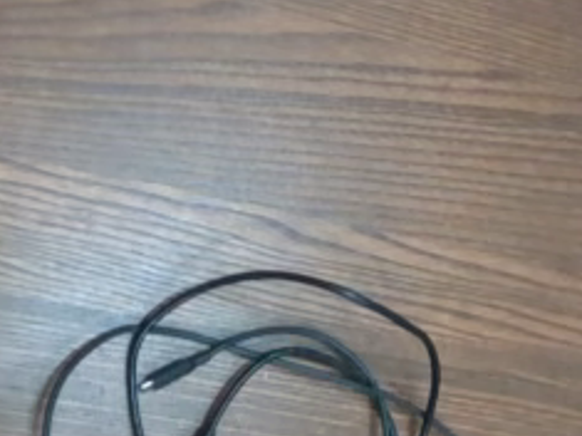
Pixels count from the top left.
How much distance separates the camera from the point at <172, 300>? Measure in inches. A rough figure will do. Return JSON. Answer: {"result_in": 17}
Calculate the distance from the point at <68, 1> to the point at <33, 221>. Measure in inches. A rough figure will do. Return JSON. Answer: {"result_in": 5}
How much distance separates the camera from the point at <134, 154>? Measure in inches. A rough figure will do. Return JSON. Answer: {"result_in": 18}
Identify whichever of the point at <538, 323> and the point at <33, 221> lies farther from the camera. Return JSON. Answer: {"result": "point at <538, 323>"}
The point at <68, 1> — depth? Measure in inches. A rough figure will do. Return JSON. Answer: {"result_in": 18}
Let me know the depth of the point at <35, 26>. Measure in inches. A rough figure will do. Return JSON. Answer: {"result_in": 17}
